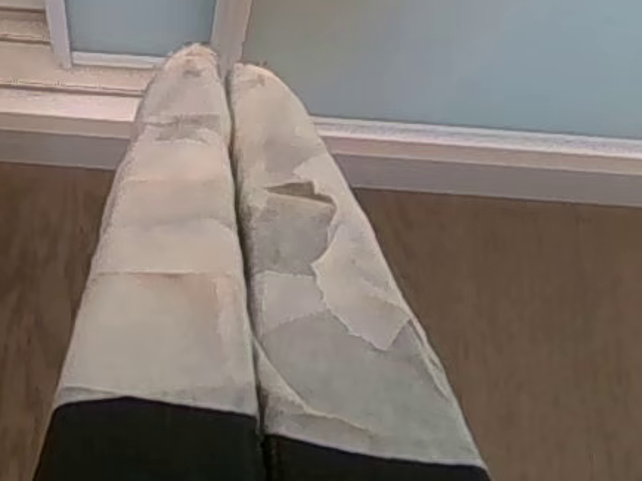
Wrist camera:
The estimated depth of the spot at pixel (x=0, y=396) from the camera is 66.8 centimetres.
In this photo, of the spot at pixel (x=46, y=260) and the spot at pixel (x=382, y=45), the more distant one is the spot at pixel (x=46, y=260).
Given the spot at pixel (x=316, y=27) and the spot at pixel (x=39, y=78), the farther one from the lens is the spot at pixel (x=39, y=78).
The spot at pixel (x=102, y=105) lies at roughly 69.2 centimetres from the camera.
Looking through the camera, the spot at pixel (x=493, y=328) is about 75.4 centimetres away.
